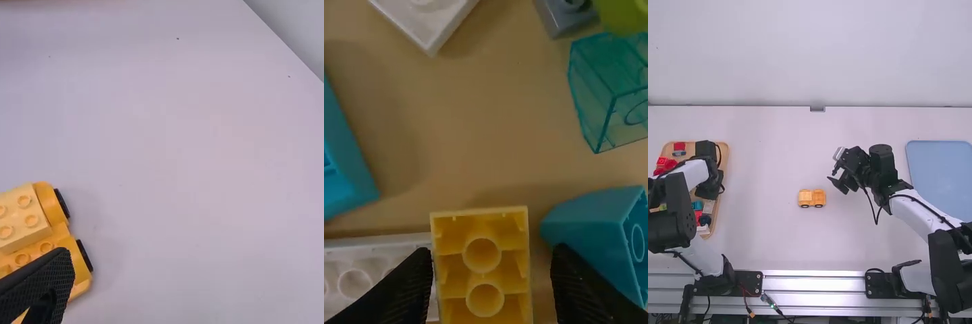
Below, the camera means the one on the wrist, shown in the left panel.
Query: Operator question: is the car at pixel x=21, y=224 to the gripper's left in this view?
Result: Yes.
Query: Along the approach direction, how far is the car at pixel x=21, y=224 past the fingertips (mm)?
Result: About 74 mm, forward only.
